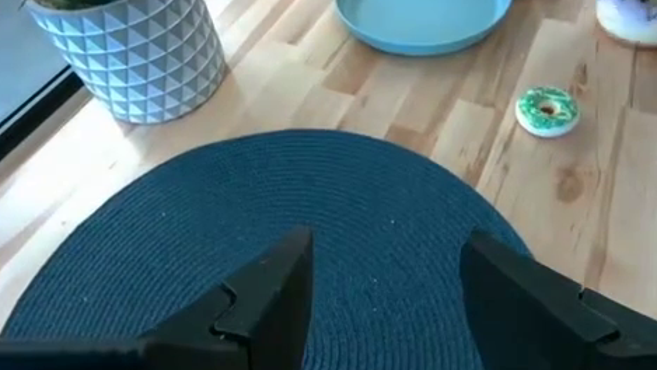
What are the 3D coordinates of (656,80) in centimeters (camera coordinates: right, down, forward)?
(30.1, -9.6, 39.5)

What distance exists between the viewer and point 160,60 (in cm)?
38.7

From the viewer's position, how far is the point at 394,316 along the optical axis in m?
0.305

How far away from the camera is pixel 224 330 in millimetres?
62

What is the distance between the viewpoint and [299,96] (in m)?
0.438

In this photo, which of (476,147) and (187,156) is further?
(187,156)

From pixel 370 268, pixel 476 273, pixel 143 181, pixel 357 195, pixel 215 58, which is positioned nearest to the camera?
pixel 476 273

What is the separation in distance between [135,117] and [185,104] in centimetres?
4.7

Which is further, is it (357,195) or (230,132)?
(230,132)

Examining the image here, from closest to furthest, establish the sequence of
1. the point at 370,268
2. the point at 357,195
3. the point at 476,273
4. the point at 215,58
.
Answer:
the point at 476,273 < the point at 370,268 < the point at 357,195 < the point at 215,58

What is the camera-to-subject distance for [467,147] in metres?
0.379

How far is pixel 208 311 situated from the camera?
67mm

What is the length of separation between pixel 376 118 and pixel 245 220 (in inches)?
5.79

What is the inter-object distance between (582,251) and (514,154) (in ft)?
0.309

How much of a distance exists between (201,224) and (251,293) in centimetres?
30.7

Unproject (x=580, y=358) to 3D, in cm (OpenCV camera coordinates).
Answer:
(3.4, 2.4, 6.0)

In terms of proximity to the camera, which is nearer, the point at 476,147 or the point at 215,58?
the point at 476,147

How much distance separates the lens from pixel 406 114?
0.408 metres

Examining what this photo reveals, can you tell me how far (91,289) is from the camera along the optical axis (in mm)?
346

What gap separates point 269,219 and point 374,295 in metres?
0.104

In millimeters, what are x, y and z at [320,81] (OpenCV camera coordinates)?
(-8, -102, 446)

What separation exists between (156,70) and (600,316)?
39.5 cm

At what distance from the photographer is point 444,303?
12.02 inches
